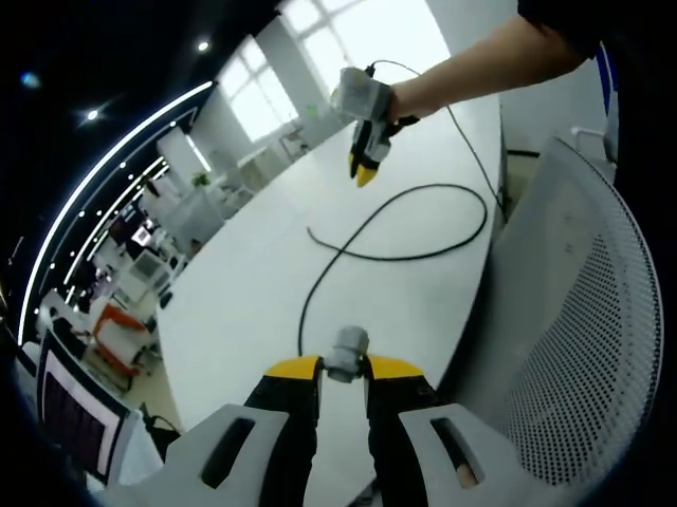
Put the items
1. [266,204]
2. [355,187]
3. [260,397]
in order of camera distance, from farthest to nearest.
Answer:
[266,204]
[355,187]
[260,397]

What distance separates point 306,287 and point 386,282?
179mm

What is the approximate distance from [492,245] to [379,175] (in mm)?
461

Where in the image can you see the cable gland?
[346,350]

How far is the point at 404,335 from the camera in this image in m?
0.313

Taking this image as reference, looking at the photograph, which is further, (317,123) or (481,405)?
(317,123)

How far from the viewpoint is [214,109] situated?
3419mm

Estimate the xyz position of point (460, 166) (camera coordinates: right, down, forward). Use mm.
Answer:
(349, -265, 557)

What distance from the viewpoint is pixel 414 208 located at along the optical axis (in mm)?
512

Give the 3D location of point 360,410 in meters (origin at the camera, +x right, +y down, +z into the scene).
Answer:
(0.025, 0.215, 0.257)

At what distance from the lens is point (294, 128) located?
308.2cm

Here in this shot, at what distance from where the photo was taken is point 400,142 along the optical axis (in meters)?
0.878

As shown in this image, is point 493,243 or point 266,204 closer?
point 493,243

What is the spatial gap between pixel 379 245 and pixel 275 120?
3653 mm

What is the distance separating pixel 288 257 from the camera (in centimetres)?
59.3

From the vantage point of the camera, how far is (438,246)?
0.402 meters

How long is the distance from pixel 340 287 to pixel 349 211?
0.262 meters

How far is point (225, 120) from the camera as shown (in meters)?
3.560
